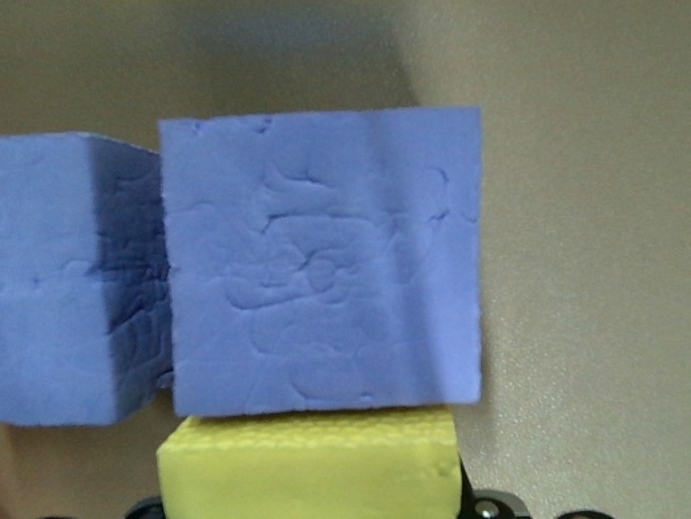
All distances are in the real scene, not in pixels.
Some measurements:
point (474, 319)–point (89, 498) distance	15 cm
point (526, 306)–point (126, 35) distance	15 cm
point (660, 415)–point (530, 107) distance	10 cm
farthest of point (474, 319) and point (126, 35)	point (126, 35)
point (660, 415) depth (from camera)	16 cm
